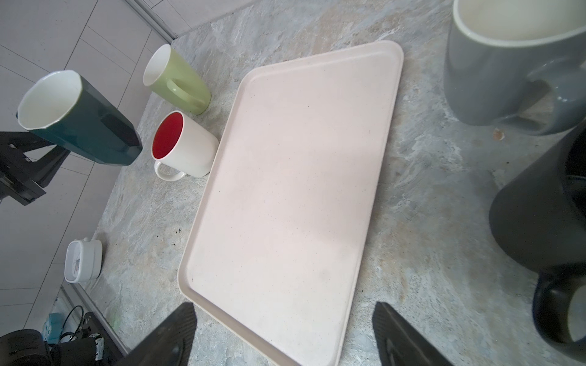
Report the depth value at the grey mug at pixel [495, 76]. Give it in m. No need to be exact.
It's roughly 0.14 metres from the lens.
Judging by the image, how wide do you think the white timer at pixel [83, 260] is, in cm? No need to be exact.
I'd put it at 9 centimetres.
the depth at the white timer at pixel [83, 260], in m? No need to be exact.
Estimated at 0.47 metres.
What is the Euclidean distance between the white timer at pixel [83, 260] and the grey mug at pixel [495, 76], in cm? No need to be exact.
Straight line: 72 centimetres.
